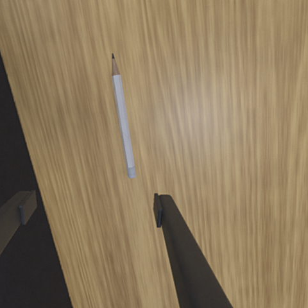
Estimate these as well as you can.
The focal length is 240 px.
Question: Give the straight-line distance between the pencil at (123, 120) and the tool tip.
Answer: 13.9 cm.

